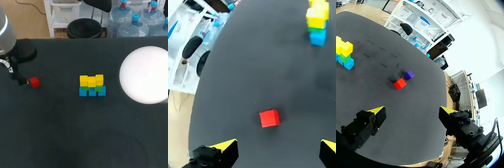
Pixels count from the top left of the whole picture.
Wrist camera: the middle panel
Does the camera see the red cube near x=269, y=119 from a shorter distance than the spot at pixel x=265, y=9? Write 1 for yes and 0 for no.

1

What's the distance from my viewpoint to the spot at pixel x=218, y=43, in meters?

0.416m

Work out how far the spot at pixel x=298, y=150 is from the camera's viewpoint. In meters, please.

0.190m

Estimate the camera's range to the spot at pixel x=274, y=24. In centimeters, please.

30.6cm

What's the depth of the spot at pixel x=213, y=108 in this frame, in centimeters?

34.0cm

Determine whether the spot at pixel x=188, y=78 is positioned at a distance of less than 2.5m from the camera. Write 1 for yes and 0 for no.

1

